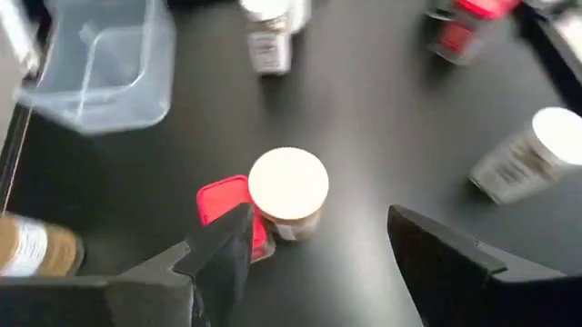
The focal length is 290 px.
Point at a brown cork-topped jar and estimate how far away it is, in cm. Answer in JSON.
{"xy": [41, 246], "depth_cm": 26.2}
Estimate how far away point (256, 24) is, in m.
0.343
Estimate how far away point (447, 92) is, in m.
0.389
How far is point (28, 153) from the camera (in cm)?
37.7
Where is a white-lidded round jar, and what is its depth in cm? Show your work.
Position in the image: (275, 63)
Edges: (247, 37), (290, 36)
Size in pixels = √((290 - 247)² + (37 - 36)²) = 43 px
Physical size ≈ 5.4 cm
Depth = focal length · physical size / size in pixels = 290 · 5.4 / 43 = 36.4 cm
